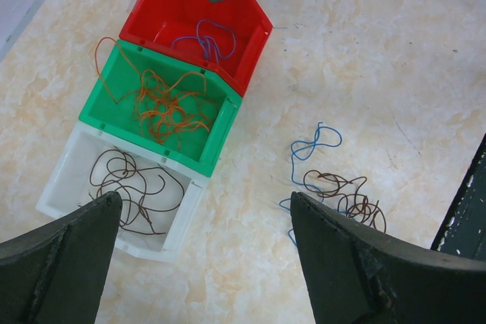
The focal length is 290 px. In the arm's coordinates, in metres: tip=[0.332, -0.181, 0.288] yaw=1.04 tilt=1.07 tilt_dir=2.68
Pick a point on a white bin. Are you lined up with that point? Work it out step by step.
White bin: at (67, 188)
Going straight down, the gripper lands at: (228, 213)
Gap right in the picture ~ -0.210 m
Gap up in the picture ~ 0.031 m
Picture right, in the arm's axes = (cos(yaw), sin(yaw)) = (cos(1.04), sin(1.04)) = (0.506, 0.862)
Picture up, in the arm's axes = (-sin(yaw), cos(yaw)) = (-0.862, 0.506)
Move = gap right * picture right + gap up * picture up = -0.210 * (0.506, 0.862) + 0.031 * (-0.862, 0.506) = (-0.133, -0.165) m
Target = tip + move = (0.332, -0.181) + (-0.133, -0.165) = (0.199, -0.346) m
Length of the move = sqrt((-0.133)**2 + (-0.165)**2) = 0.212 m
Lined up (within 0.02 m)? 0.212 >= 0.02, so no
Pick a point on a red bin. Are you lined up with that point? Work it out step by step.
Red bin: at (163, 20)
Going straight down, the gripper lands at: (228, 213)
Gap right in the picture ~ -0.098 m
Gap up in the picture ~ 0.297 m
Picture right, in the arm's axes = (cos(yaw), sin(yaw)) = (cos(1.04), sin(1.04)) = (0.506, 0.862)
Picture up, in the arm's axes = (-sin(yaw), cos(yaw)) = (-0.862, 0.506)
Move = gap right * picture right + gap up * picture up = -0.098 * (0.506, 0.862) + 0.297 * (-0.862, 0.506) = (-0.306, 0.066) m
Target = tip + move = (0.332, -0.181) + (-0.306, 0.066) = (0.026, -0.115) m
Length of the move = sqrt((-0.306)**2 + 0.066**2) = 0.313 m
Lined up (within 0.02 m)? 0.313 >= 0.02, so no
